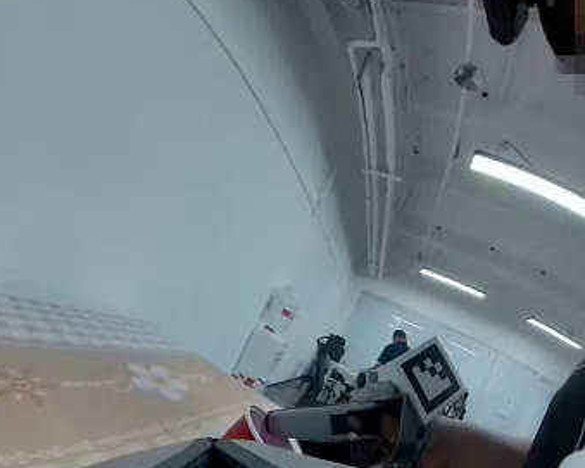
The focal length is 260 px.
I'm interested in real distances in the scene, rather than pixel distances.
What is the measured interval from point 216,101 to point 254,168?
49.1 centimetres

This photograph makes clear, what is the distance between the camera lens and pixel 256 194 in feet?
5.748

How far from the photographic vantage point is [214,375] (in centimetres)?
77.3

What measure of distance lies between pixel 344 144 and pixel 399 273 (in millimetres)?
3200

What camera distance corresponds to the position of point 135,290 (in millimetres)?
1021

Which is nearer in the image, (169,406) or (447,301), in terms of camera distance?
(169,406)

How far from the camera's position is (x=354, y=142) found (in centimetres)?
327.0

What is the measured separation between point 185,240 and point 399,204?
3914 millimetres

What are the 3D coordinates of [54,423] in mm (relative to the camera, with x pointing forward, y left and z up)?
(200, 330, -258)

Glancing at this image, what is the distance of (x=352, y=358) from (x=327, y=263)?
7.836 ft

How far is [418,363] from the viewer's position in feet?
0.754

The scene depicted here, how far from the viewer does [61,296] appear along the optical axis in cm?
69.8

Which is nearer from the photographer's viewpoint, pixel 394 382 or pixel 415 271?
pixel 394 382

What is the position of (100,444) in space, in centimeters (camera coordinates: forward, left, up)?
(22.1, 26.1, -29.4)

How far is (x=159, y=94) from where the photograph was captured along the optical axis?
98.5cm

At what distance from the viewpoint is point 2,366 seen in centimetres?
22.5

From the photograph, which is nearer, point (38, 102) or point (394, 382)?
point (394, 382)

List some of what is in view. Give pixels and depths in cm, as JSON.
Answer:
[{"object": "cup", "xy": [257, 420], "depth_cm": 19.9}]
